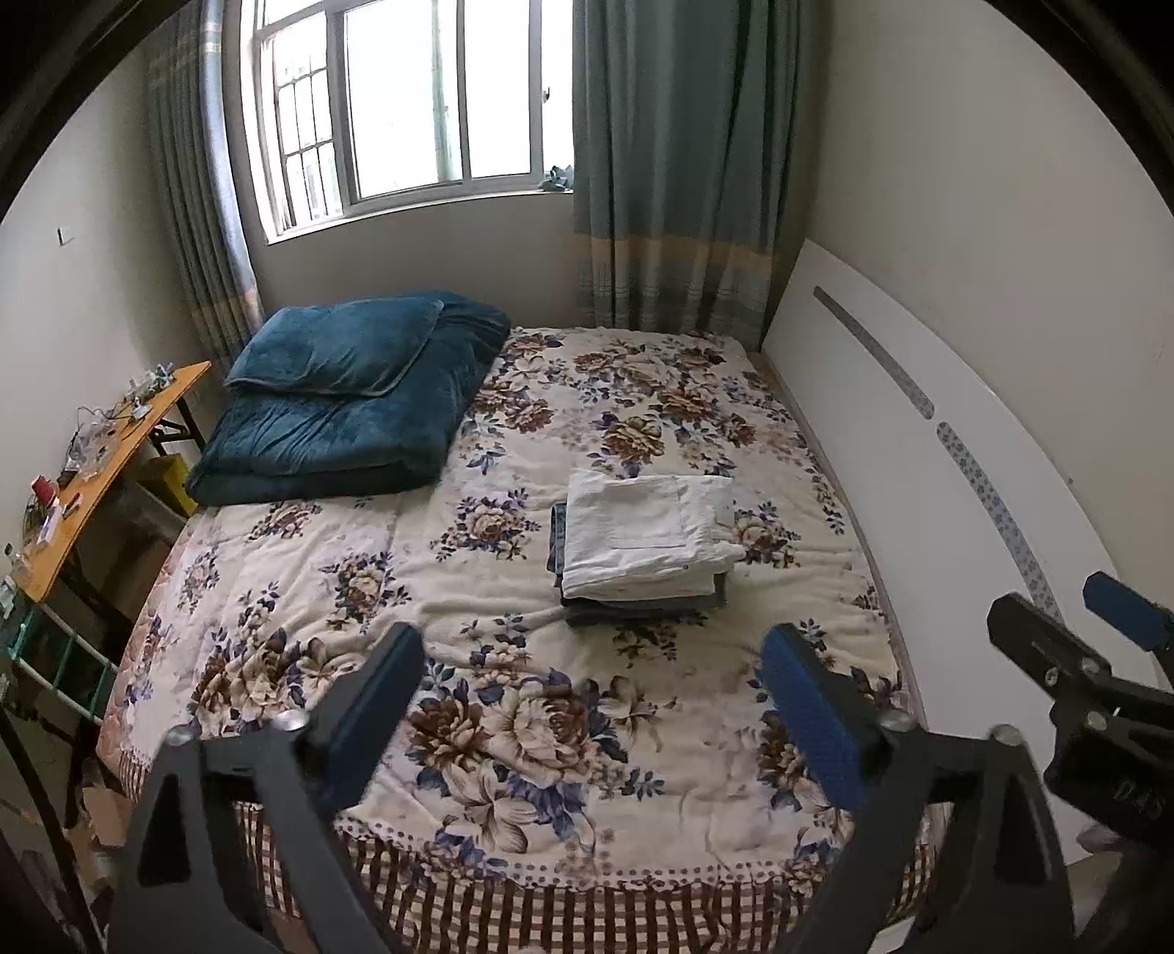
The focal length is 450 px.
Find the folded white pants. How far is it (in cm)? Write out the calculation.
Pixel: (650, 533)
Endpoints: (564, 534), (734, 542)
Apparent span = sqrt((734 - 564)^2 + (542 - 534)^2) = 170 px
Real span: about 26.2 cm
Distance = focal length * real span / apparent span = 450 * 26.2 / 170 = 69.4 cm
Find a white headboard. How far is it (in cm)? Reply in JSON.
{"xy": [918, 456], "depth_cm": 70.3}
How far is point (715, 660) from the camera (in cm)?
68.2
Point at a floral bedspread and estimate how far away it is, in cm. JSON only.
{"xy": [514, 720], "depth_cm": 61.7}
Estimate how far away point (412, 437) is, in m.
0.945
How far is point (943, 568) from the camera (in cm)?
59.8
